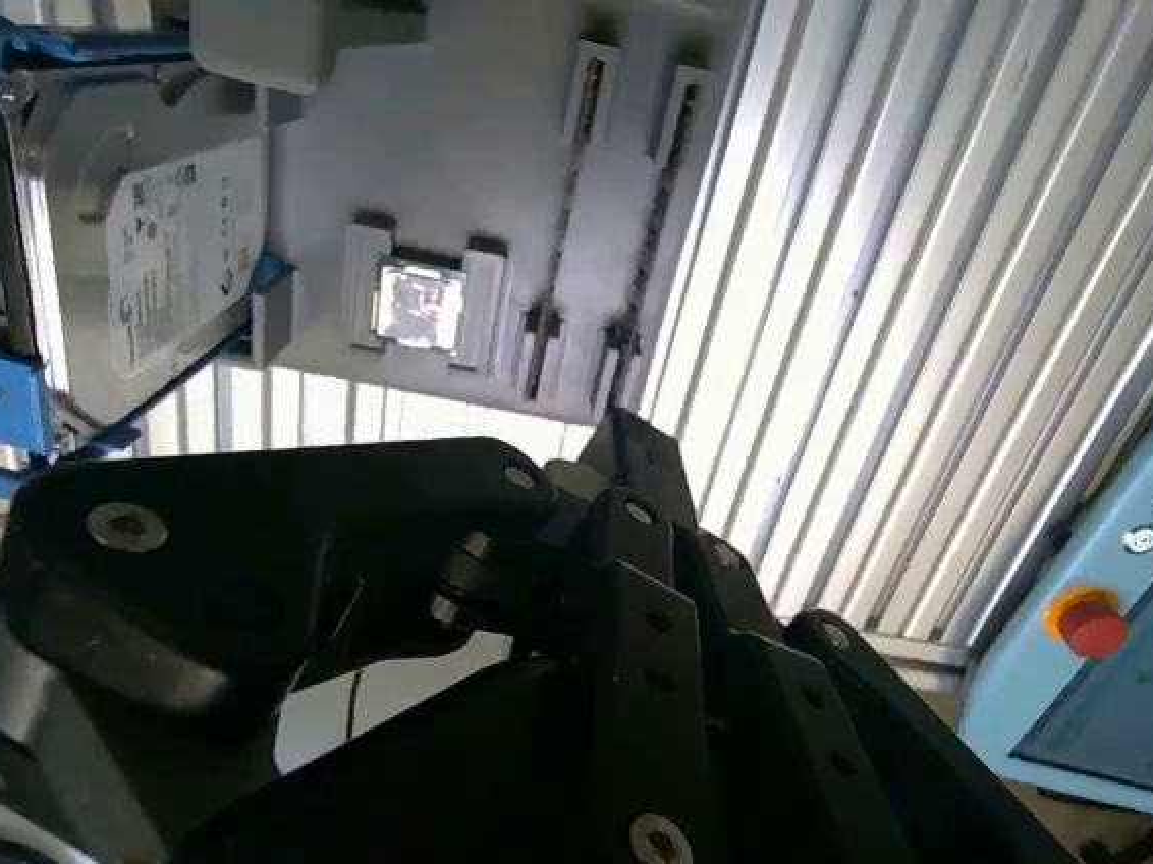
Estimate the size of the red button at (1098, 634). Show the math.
Actual size: about 3.0 cm
Endpoints: (1071, 608), (1116, 652)
Apparent size = sqrt((1116 - 1071)^2 + (652 - 608)^2) = 63 px
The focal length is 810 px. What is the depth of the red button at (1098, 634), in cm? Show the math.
Depth = focal length * actual size / apparent size = 810 * 3.0 / 63 = 38.6 cm
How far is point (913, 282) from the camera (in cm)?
35.5
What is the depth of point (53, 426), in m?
0.217
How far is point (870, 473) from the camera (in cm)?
40.4
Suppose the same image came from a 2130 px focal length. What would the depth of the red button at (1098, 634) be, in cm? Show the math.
Depth = focal length * actual size / apparent size = 2130 * 3.0 / 63 = 101.4 cm
